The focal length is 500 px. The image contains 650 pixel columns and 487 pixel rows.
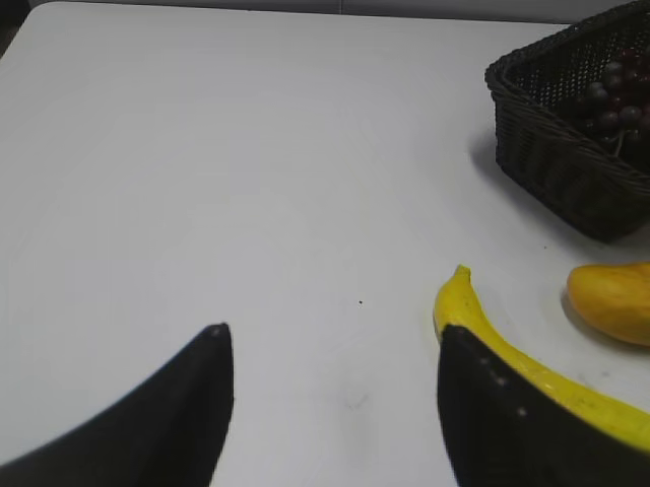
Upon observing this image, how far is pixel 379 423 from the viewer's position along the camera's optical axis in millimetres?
336

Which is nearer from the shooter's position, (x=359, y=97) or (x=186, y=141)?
(x=186, y=141)

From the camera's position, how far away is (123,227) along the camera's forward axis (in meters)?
0.425

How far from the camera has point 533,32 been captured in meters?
0.669

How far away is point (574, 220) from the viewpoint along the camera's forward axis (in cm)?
44.3

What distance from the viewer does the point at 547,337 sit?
0.384 m

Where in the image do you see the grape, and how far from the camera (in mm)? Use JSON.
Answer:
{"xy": [616, 99], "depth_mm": 515}

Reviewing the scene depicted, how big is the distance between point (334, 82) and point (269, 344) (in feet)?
1.085

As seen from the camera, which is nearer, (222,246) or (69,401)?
(69,401)

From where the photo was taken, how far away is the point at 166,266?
1.325 ft

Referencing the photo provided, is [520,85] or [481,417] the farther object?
[520,85]

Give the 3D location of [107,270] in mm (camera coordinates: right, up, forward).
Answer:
(-175, -32, 397)

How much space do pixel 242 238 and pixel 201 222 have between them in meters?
0.040

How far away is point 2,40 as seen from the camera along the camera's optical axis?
2.234 ft

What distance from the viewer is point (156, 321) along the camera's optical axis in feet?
1.224

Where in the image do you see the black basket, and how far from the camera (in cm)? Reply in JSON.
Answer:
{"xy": [554, 163], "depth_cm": 41.9}

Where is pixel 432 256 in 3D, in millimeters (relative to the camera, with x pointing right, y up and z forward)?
(89, -23, 426)

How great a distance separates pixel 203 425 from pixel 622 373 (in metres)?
0.369

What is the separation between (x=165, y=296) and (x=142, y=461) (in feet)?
1.100
